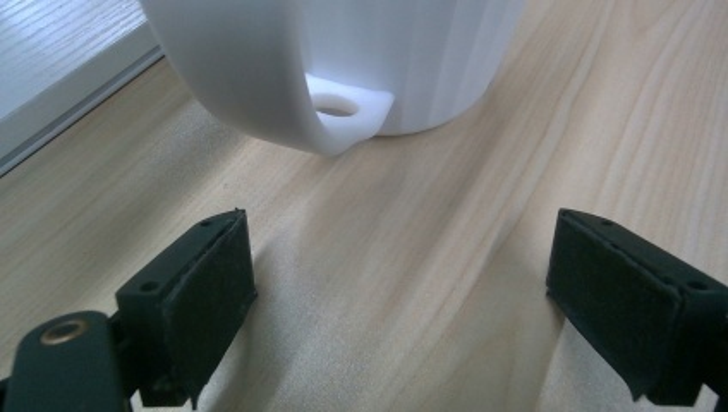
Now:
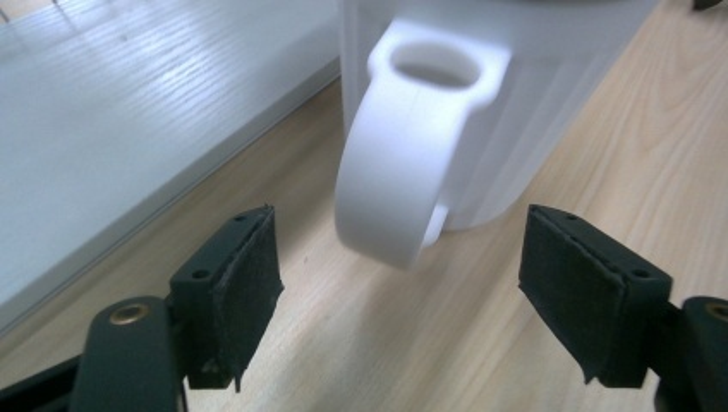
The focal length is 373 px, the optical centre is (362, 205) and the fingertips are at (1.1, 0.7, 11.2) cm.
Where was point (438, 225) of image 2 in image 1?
[376, 116]
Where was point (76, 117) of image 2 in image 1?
out of view
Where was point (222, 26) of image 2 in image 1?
out of view
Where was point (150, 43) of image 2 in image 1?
out of view
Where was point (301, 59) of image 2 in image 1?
out of view
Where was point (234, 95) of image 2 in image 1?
[108, 6]
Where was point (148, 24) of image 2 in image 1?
out of view
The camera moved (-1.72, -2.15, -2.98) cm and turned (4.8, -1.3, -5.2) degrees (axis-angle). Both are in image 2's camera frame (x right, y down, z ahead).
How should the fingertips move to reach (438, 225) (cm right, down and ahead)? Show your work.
Same point in image 1: (376, 116)
Lens distortion: small
With the camera's turn undone = (376, 116) rotated by (-4.8, 1.3, 5.2) degrees = (391, 150)
Shift in y = 150 - 225 = -75 px
Pixels from centre = 150 - 205 = -55 px
Depth = (focal length × move down - pixels from centre × move ahead) / shift = (373 × (-2.15) - (-55) × (-2.98)) / (-75) = (-801.95 - 163.9) / (-75) = -965.85 / (-75) = 12.9 cm
Right of the camera = (x - centre x) × depth / focal length = (438 - 362) × 12.9 / 373 = 2.6 cm
Down from the camera = (y - centre y) × depth / focal length = (225 - 205) × 12.9 / 373 = 0.7 cm
Offset = (right, down, depth) - fingertips = (2.6, 0.7, 12.9) - (1.1, 0.7, 11.2) = (1.5, 0.0, 1.7) cm
Would the fingertips close on that exact spot? no
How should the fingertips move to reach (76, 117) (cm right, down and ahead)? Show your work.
Same point in image 1: out of view, so can't triangulate
Estimated depth ≈ 16.2 cm
Right of the camera ≈ -12.6 cm
Down from the camera ≈ -3.9 cm
Offset = (right, down, depth) - fingertips = (-12.6, -3.9, 16.2) - (1.1, 0.7, 11.2) = (-13.7, -4.6, 5.0) cm
Would the fingertips close on that exact spot? no
